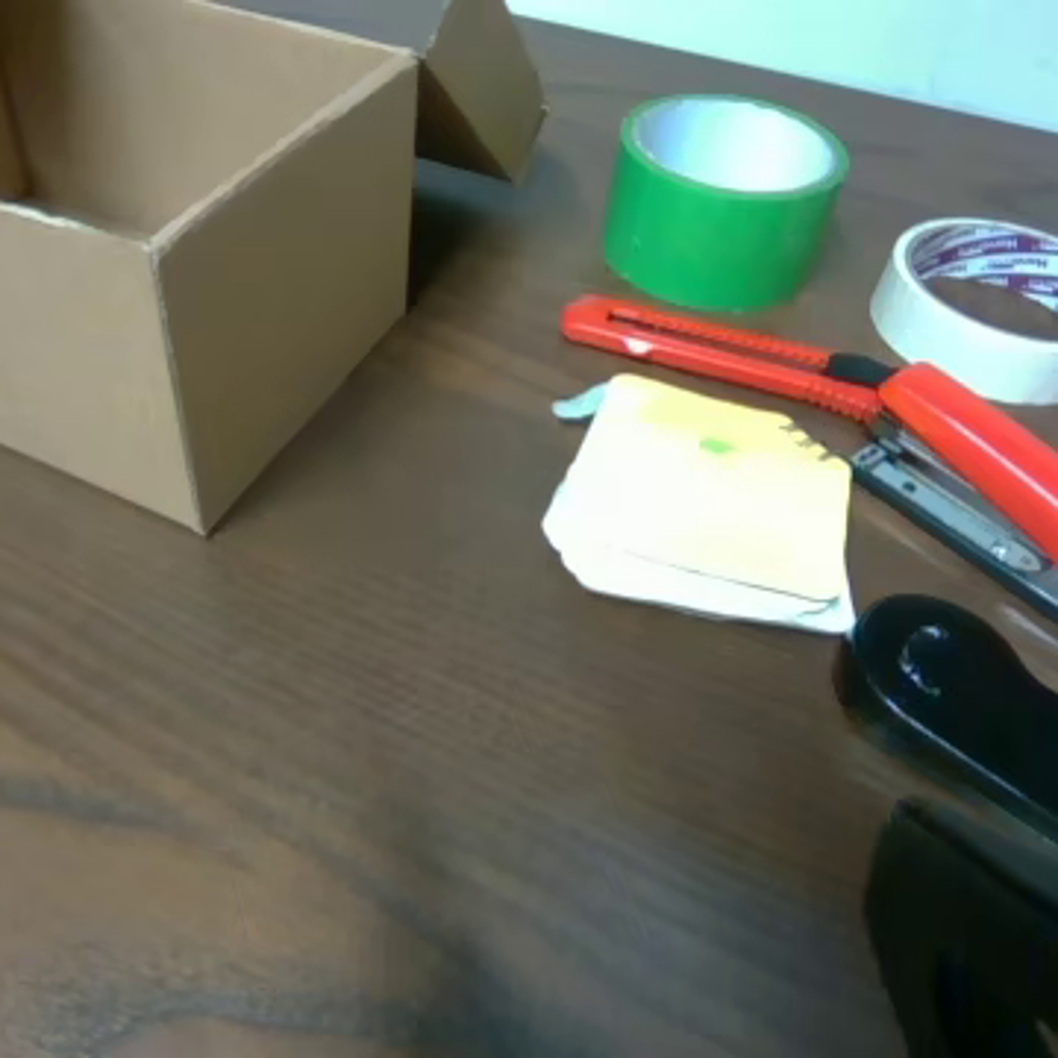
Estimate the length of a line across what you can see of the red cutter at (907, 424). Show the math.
Actual span ≈ 4.1 cm
Edges: (870, 488), (940, 369)
Span in the image = √((940 − 870)² + (488 − 369)²) = 138 px
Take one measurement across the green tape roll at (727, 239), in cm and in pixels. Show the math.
Actual span ≈ 7.9 cm
Edges: (616, 186), (824, 220)
Span in the image = √((824 − 616)² + (220 − 186)²) = 211 px
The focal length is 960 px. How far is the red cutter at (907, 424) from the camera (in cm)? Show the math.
Distance from the camera = focal length × actual span / span in the image = 960 × 4.1 / 138 = 28.5 cm
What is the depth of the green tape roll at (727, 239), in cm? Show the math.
Distance from the camera = focal length × actual span / span in the image = 960 × 7.9 / 211 = 35.9 cm
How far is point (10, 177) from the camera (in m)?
0.408
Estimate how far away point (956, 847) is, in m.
0.080
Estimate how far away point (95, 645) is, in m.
0.262
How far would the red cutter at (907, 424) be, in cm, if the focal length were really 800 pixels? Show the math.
Distance from the camera = focal length × actual span / span in the image = 800 × 4.1 / 138 = 23.8 cm
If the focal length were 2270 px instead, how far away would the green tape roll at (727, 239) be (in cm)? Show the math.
Distance from the camera = focal length × actual span / span in the image = 2270 × 7.9 / 211 = 85.0 cm
